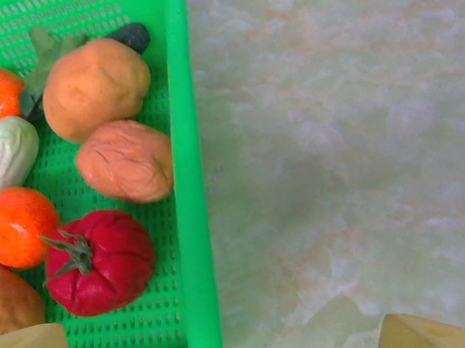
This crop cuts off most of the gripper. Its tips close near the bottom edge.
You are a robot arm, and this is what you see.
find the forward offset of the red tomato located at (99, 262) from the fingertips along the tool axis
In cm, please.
Projected onto the approach axis, the distance from the fingertips to the red tomato located at (99, 262) comes to 11.5cm.
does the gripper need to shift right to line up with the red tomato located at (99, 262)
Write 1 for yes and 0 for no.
0
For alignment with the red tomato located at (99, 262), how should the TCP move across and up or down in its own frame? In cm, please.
To center the red tomato located at (99, 262) on the tool axis, the gripper moves 7.3cm to the left and 5.8cm down.
